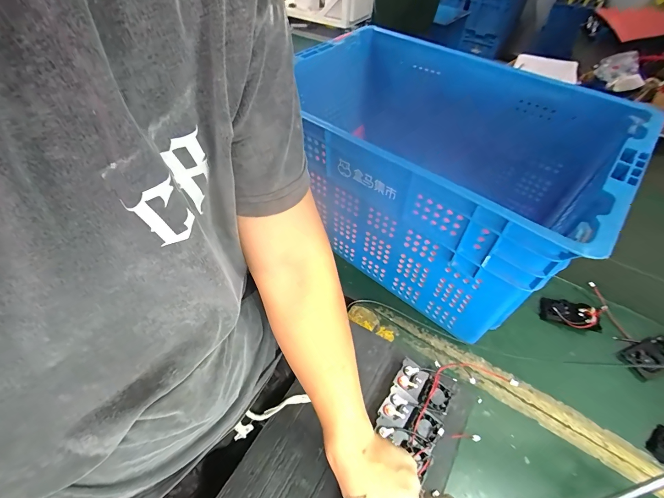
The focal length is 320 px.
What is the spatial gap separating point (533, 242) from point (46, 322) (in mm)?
429

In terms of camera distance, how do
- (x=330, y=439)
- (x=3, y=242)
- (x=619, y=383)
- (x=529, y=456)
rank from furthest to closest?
1. (x=619, y=383)
2. (x=529, y=456)
3. (x=330, y=439)
4. (x=3, y=242)

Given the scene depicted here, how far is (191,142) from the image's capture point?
0.683 ft

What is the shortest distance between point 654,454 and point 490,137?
61.2 cm

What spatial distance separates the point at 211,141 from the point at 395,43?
71.1 centimetres

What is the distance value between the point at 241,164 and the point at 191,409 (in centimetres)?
23.4

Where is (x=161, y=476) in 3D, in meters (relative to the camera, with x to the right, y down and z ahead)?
(-0.175, 0.234, 0.337)

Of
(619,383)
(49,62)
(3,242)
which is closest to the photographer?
(49,62)

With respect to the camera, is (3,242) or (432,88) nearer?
(3,242)

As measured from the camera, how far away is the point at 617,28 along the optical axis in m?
1.795

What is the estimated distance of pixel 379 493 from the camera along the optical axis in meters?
0.340

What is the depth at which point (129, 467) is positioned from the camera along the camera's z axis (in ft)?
1.010

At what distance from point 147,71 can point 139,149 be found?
3.9 centimetres

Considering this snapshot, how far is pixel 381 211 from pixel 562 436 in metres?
0.441

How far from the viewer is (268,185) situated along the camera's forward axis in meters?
0.255

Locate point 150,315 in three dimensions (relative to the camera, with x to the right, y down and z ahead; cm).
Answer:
(-14.9, 5.4, 26.5)

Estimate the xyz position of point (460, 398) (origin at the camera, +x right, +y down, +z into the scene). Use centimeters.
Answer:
(20.6, 23.8, 52.0)

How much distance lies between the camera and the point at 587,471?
0.464 meters

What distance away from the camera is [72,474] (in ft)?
0.836

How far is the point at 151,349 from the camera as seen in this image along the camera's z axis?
277 millimetres

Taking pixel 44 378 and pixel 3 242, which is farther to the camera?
pixel 44 378

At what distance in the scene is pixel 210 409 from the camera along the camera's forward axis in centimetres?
31.6

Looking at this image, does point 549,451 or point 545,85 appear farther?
point 545,85
